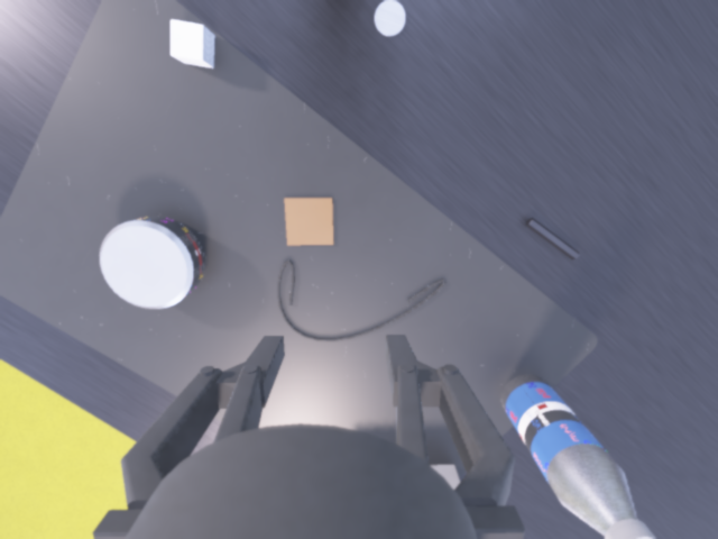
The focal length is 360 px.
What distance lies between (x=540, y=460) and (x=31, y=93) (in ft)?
1.840

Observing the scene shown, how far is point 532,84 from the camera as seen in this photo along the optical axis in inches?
12.48

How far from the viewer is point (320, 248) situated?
35.7 centimetres

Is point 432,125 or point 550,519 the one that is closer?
point 432,125

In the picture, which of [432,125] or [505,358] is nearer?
[432,125]

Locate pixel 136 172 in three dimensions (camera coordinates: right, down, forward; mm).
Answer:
(-209, -91, 334)

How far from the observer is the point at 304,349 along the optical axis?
39.0cm

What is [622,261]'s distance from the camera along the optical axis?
365mm

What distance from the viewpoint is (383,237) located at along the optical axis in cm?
35.5

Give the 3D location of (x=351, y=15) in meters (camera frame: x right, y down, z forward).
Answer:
(-0.006, -0.214, 0.300)

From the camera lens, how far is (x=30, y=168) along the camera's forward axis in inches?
13.10

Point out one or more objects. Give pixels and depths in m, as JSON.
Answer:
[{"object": "bottle", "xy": [572, 459], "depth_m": 0.294}, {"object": "can", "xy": [152, 262], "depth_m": 0.324}, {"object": "cube", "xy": [192, 44], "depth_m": 0.283}, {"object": "tile", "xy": [309, 220], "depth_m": 0.347}, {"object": "coin", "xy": [389, 18], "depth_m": 0.299}]

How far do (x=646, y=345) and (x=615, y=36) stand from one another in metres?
0.313

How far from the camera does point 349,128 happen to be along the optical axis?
32.6 cm

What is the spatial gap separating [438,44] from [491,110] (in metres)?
0.074

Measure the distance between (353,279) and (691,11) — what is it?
373mm

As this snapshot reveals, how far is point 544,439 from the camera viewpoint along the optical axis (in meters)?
0.324
